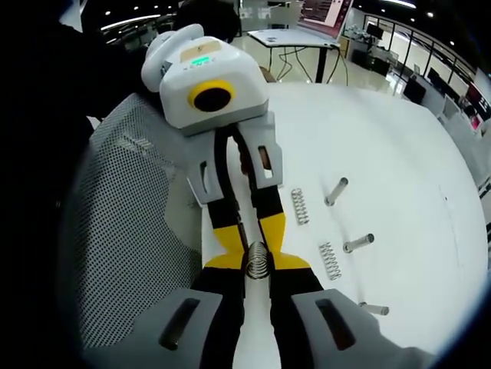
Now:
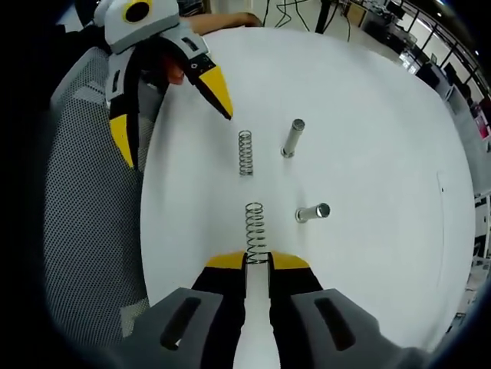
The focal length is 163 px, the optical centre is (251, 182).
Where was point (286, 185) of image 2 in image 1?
[334, 227]
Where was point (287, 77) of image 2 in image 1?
[314, 134]
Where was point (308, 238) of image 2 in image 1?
[355, 263]
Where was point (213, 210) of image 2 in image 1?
hidden
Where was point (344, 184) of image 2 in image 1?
[373, 217]
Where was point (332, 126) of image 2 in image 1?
[356, 174]
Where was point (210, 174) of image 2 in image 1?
hidden
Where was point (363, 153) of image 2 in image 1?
[381, 190]
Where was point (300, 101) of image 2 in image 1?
[329, 156]
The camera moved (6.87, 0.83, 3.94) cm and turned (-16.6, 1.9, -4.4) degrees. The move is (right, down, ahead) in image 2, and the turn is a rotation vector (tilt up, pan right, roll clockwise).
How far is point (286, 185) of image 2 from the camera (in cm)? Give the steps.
In image 1: (334, 227)
Lens distortion: too large to triangulate
Depth ≈ 18.0 cm
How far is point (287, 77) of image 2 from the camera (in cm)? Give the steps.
In image 1: (314, 134)
Lens distortion: too large to triangulate
Depth ≈ 23.2 cm
